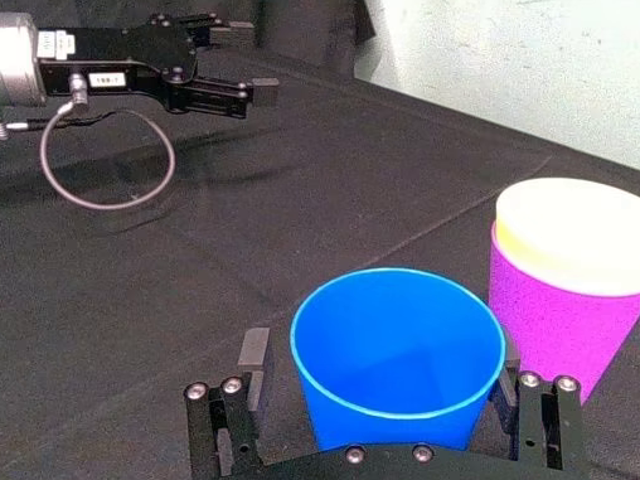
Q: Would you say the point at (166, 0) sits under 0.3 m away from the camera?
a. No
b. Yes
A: a
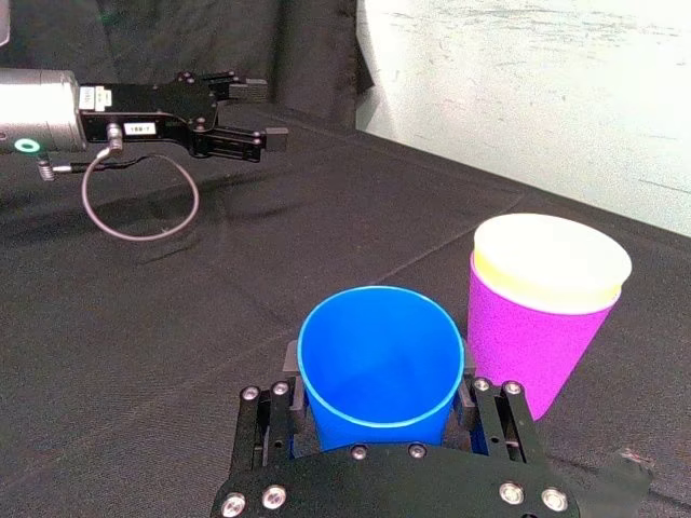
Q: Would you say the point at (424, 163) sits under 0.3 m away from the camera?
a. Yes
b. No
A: b
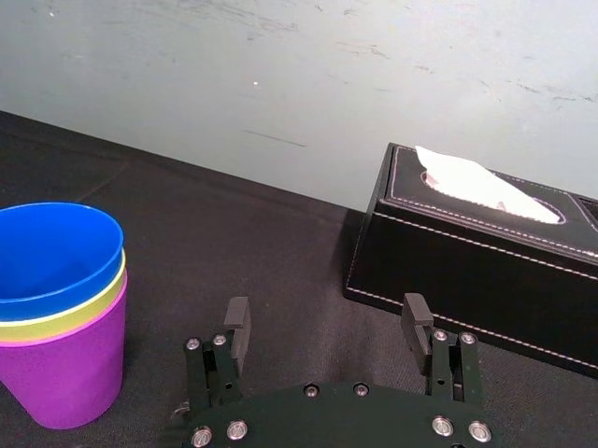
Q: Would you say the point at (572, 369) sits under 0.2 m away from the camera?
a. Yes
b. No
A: b
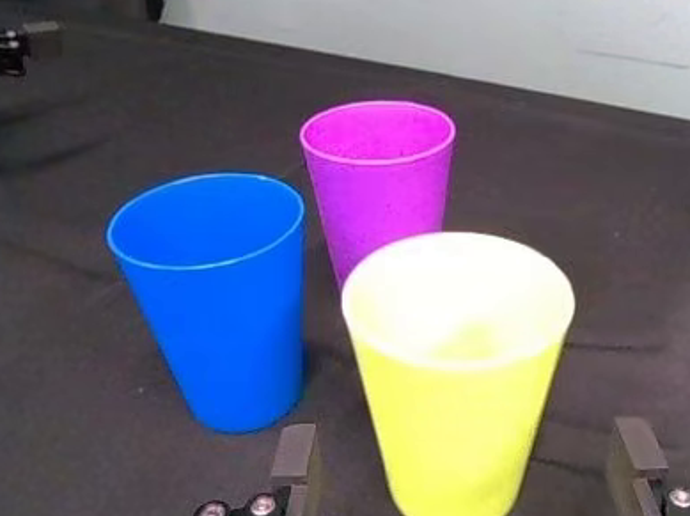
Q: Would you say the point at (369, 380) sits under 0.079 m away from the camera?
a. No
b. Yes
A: a
